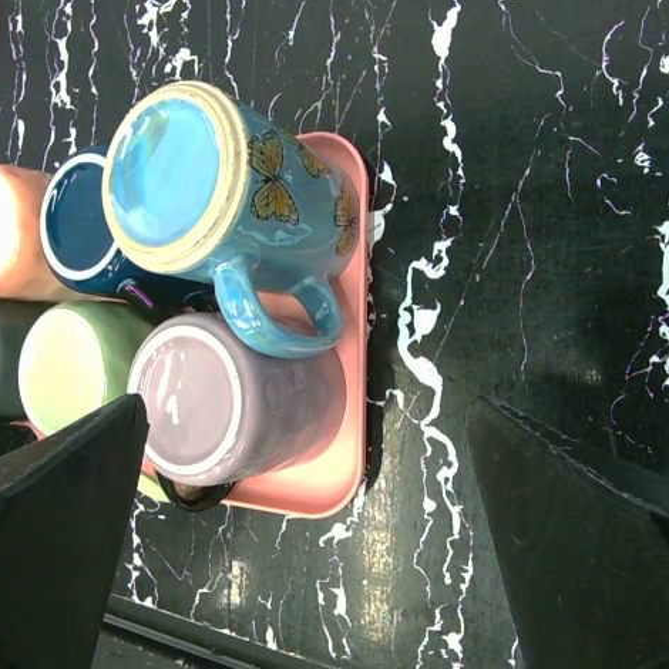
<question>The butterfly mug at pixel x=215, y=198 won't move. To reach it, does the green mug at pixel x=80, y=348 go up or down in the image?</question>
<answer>up</answer>
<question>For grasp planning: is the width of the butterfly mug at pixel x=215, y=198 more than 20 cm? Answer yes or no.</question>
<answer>No</answer>
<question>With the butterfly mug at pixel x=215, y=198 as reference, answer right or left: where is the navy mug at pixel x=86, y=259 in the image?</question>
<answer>left</answer>
